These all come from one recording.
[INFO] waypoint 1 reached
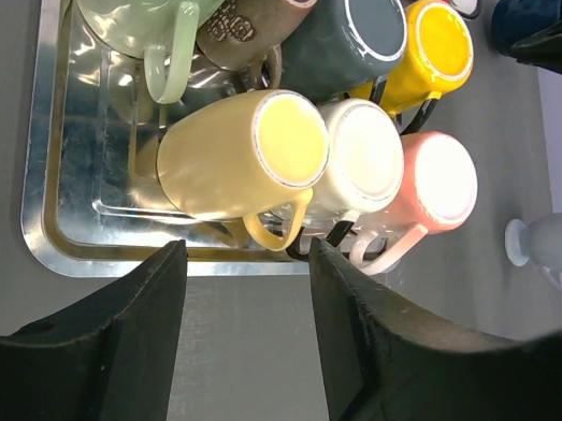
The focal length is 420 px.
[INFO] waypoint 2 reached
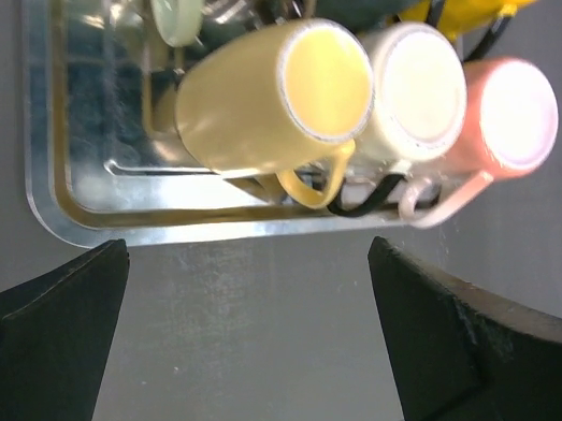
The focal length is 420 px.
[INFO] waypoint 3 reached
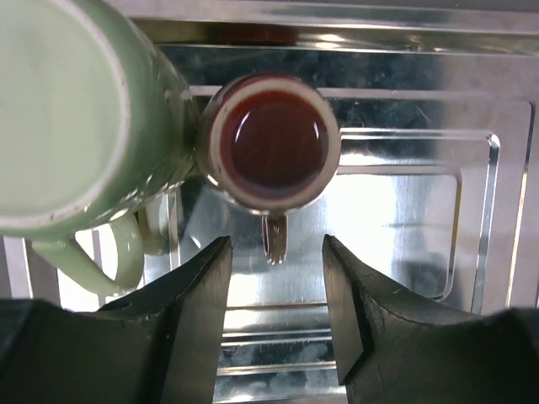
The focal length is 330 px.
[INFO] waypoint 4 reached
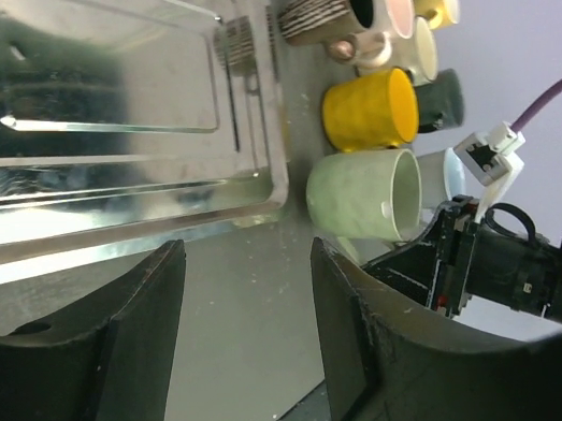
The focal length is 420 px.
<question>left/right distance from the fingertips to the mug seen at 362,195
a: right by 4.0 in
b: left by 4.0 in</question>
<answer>a: right by 4.0 in</answer>
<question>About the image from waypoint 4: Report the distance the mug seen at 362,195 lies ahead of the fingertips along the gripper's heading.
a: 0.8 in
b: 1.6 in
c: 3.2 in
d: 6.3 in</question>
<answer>d: 6.3 in</answer>
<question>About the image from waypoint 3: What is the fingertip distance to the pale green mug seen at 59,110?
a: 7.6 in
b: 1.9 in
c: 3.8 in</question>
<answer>c: 3.8 in</answer>
